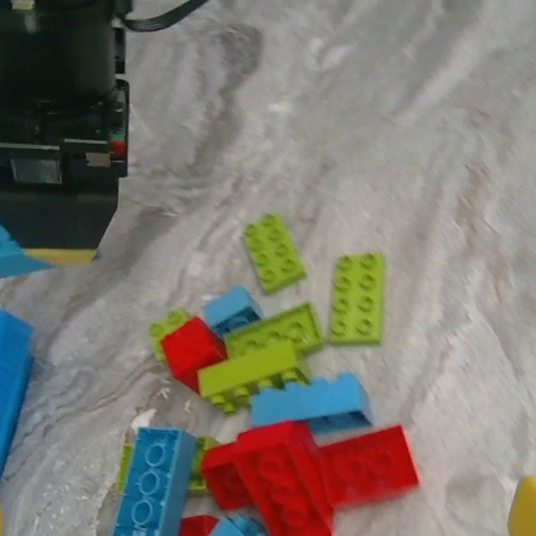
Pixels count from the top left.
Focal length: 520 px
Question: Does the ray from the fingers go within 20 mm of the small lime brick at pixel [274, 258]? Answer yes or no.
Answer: No.

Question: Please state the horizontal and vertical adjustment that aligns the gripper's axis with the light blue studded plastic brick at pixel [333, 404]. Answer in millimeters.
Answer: Right by 45 mm and down by 95 mm.

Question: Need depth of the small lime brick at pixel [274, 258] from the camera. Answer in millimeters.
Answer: Approx. 376 mm.

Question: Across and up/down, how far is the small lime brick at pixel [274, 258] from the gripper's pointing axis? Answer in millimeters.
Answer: Right by 17 mm and down by 55 mm.

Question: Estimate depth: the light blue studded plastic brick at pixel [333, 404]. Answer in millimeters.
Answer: Approx. 281 mm.

